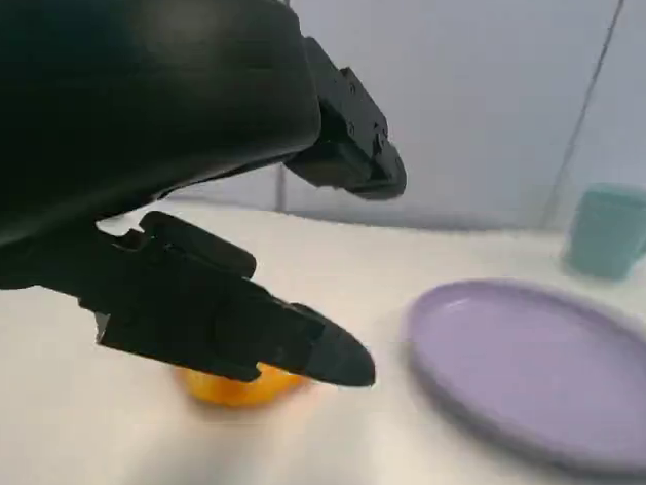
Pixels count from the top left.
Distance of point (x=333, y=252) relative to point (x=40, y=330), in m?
around 0.305 m
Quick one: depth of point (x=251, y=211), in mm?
around 591 mm
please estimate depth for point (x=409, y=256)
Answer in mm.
around 520 mm
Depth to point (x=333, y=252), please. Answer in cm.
around 50.1 cm
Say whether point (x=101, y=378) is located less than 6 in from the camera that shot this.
no
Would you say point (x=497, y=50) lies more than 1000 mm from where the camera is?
no
